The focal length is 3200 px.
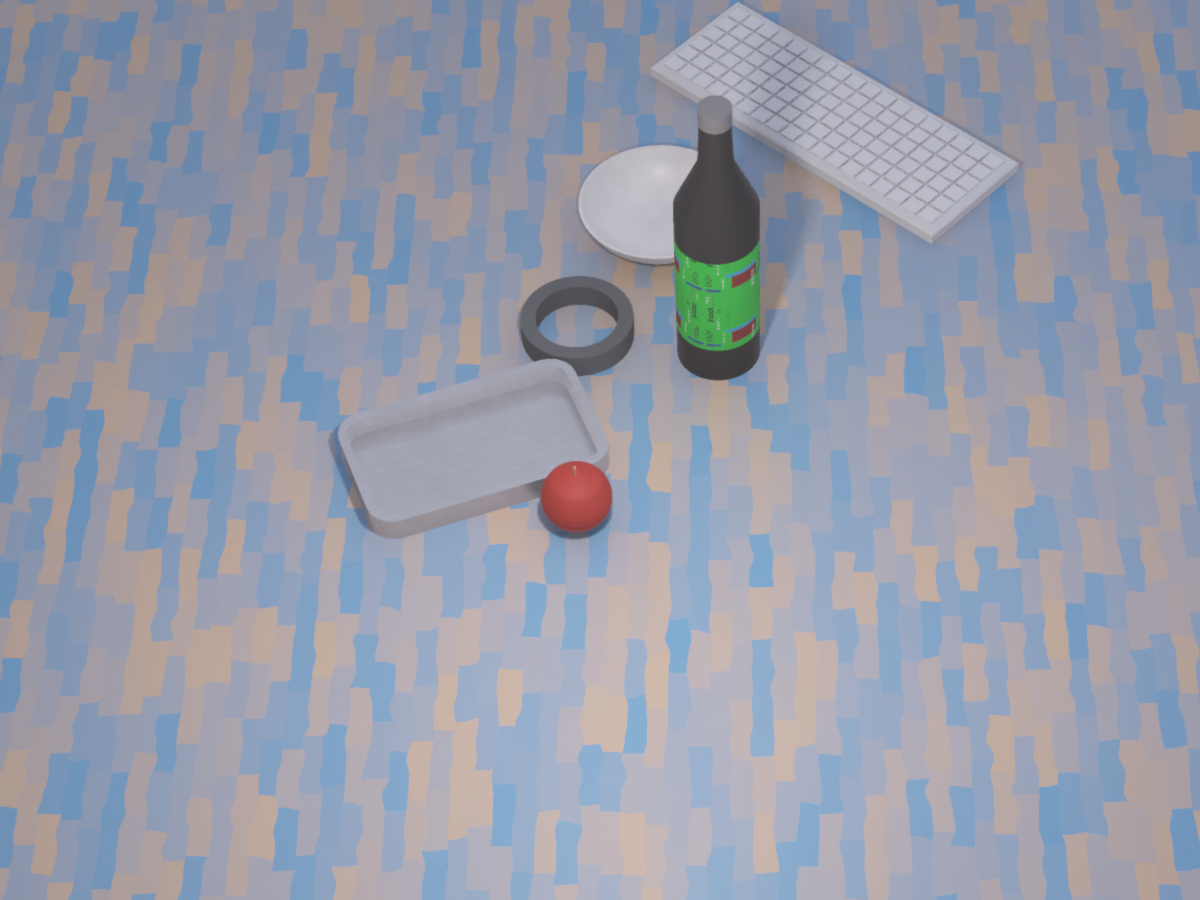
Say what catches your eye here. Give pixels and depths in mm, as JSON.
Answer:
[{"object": "tray", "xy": [469, 447], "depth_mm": 2854}, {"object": "bowl", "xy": [636, 201], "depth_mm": 3048}]

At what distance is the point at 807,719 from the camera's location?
2.647 m

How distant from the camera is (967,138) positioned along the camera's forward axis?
3.073 metres

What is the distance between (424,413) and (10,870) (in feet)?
1.881

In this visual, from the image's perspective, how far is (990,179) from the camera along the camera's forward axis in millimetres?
3035

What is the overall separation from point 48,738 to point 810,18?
1101mm

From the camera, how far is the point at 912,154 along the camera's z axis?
3.058 metres

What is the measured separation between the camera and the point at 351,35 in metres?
3.227

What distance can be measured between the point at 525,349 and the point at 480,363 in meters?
0.043

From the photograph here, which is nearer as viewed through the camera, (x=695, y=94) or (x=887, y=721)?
(x=887, y=721)

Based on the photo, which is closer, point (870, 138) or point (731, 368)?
point (731, 368)

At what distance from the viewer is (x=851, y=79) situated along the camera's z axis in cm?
313.0

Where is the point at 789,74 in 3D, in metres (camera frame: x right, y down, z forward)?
(0.186, -0.369, 3.138)

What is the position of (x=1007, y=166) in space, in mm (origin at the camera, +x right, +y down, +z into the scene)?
(388, -270, 3046)

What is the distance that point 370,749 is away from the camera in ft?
8.675

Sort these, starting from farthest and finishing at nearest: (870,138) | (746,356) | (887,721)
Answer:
(870,138) > (746,356) > (887,721)

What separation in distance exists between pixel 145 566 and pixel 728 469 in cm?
51.8

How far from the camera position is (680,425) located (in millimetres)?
2865
